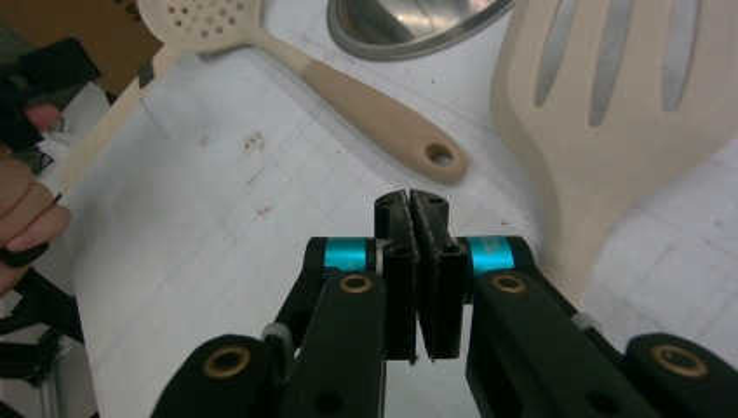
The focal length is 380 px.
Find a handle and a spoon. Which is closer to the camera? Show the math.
Handle: pixel (401, 131), depth: about 17.0 cm
Spoon: pixel (216, 25), depth: about 30.9 cm
Comparison: 17.0 < 30.9
Closer to the camera: handle
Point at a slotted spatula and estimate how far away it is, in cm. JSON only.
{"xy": [597, 166], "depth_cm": 12.5}
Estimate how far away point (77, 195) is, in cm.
33.3
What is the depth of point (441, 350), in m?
0.076
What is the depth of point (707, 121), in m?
0.112
